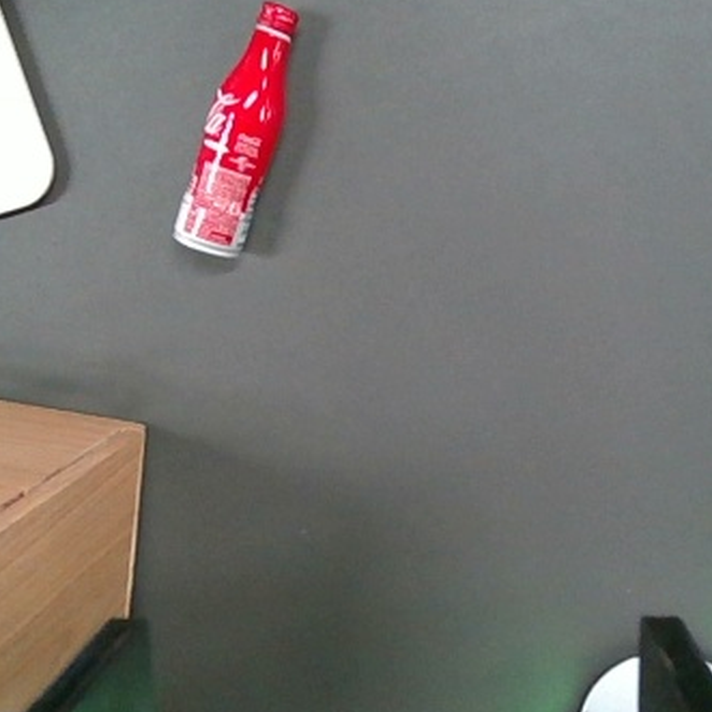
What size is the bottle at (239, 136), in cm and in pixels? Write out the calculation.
Physical size ≈ 18.9 cm
Endpoints: (206, 250), (279, 4)
Size in the image = √((279 - 206)² + (250 - 4)²) = 257 px
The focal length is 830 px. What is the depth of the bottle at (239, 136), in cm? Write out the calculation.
Depth = focal length · physical size / size in the image = 830 · 18.9 / 257 = 61.0 cm
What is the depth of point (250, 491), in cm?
70.2
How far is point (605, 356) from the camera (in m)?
0.67
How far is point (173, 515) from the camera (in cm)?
70.7
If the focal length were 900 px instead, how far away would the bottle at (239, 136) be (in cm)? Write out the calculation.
Depth = focal length · physical size / size in the image = 900 · 18.9 / 257 = 66.2 cm
